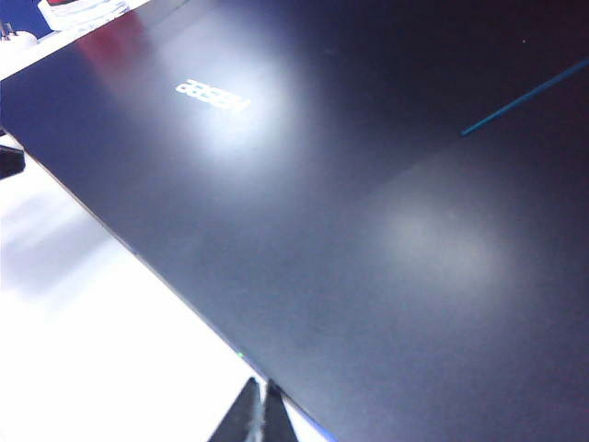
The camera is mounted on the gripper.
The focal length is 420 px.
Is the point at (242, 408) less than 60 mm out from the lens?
no
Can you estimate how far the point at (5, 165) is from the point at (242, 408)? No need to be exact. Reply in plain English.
Just about 201 mm.
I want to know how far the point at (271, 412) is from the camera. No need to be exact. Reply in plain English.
Roughly 86 mm.
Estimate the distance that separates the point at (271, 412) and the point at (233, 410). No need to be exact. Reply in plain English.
Looks like 8 mm.
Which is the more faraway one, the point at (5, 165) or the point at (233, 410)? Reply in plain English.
The more distant is the point at (5, 165).
